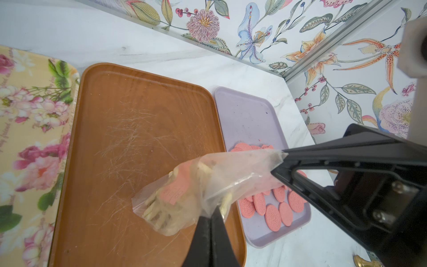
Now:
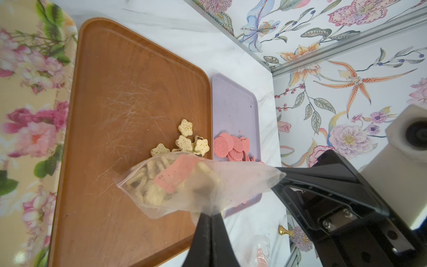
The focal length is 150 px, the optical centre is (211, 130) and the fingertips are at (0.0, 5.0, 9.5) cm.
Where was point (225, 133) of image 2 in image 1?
[241, 143]
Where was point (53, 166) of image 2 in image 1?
[53, 196]
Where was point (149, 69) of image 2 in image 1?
[148, 96]
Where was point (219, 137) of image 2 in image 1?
[235, 148]
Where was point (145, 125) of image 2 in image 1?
[149, 147]
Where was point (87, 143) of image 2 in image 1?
[89, 170]
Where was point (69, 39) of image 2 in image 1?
[74, 84]
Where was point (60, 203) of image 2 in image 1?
[58, 236]
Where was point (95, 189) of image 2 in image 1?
[99, 218]
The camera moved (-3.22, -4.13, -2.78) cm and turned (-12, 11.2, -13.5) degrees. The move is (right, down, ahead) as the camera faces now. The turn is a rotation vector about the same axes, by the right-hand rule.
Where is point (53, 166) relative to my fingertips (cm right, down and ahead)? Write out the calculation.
Match in image 1: (53, 196)
Lens distortion: small
With the camera's turn undone = (53, 196) rotated by (12, -11.2, 13.5) degrees = (-26, 124)
Parallax in x = -26 − 53 = -79 px
Pixels from centre = -26 − 211 = -237 px
Depth = (focal length × move right − pixels from centre × move ahead) ÷ parallax = (150 × (-3.22) − (-237) × (-2.78)) ÷ (-79) = (-483 − 658.86) ÷ (-79) = -1141.86 ÷ (-79) = 14.5 cm
Right of the camera ≈ -15.3 cm
Down from the camera ≈ 3.3 cm
From the fingertips = (right, down, depth) − fingertips = (-15.3, 3.3, 14.5) − (0.0, 5.0, 9.5) = (-15.3, -1.7, 5.0) cm
Between the fingers? no
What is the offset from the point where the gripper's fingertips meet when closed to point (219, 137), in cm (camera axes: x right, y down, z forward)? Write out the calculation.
Match in image 1: (235, 148)
Lens distortion: small
With the camera's turn undone = (235, 148) rotated by (12, -11.2, 13.5) degrees = (204, 118)
Parallax in y = 118 − 137 = -19 px
Pixels from centre = 118 − 130 = -12 px
Depth = (focal length × move down − pixels from centre × move ahead) ÷ parallax = (150 × (-4.13) − (-12) × (-2.78)) ÷ (-19) = (-619.5 − 33.36) ÷ (-19) = -652.86 ÷ (-19) = 34.4 cm
Right of the camera = (x − centre x) × depth ÷ focal length = (219 − 211) × 34.4 ÷ 150 = 1.8 cm
Down from the camera = (y − centre y) × depth ÷ focal length = (137 − 130) × 34.4 ÷ 150 = 1.6 cm
From the fingertips = (right, down, depth) − fingertips = (1.8, 1.6, 34.4) − (0.0, 5.0, 9.5) = (1.8, -3.4, 24.9) cm
Between the fingers? no
